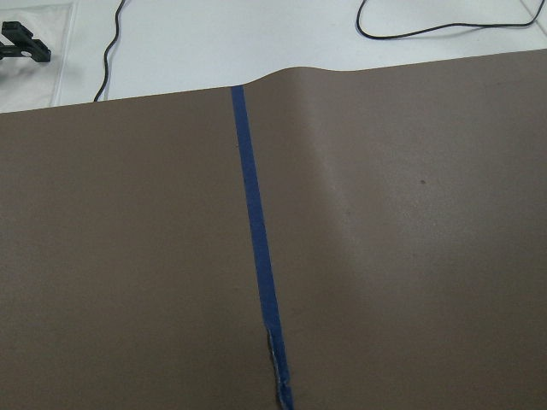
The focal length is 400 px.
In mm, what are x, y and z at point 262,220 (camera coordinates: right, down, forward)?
(-8, 9, 273)

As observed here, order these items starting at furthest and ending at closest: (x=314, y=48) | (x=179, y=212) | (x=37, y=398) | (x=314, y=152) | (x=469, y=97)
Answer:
(x=314, y=48) → (x=469, y=97) → (x=314, y=152) → (x=179, y=212) → (x=37, y=398)

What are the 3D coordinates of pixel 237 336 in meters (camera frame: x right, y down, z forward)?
(-0.022, 0.077, 0.237)

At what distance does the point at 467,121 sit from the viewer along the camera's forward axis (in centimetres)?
31.3

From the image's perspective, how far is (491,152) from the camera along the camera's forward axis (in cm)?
29.8

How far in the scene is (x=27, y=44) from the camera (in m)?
0.47

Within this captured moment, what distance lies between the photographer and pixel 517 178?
0.29 metres

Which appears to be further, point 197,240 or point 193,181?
point 193,181

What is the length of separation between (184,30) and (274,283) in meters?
0.42

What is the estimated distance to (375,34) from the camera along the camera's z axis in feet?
1.73

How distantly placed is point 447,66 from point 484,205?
0.455 ft

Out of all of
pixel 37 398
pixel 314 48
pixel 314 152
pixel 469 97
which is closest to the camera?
pixel 37 398

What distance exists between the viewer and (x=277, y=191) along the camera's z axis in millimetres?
284

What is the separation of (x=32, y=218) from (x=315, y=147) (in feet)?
0.69

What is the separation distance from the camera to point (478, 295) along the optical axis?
9.62 inches

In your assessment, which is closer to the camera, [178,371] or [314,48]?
[178,371]

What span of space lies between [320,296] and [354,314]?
23 millimetres

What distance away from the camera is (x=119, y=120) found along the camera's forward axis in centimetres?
31.9

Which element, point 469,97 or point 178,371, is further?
point 469,97

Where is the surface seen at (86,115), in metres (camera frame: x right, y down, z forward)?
(-0.152, -0.074, 0.322)

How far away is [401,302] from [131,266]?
0.17 metres

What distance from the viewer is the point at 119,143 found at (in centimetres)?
30.8

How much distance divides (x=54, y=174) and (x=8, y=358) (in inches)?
5.11
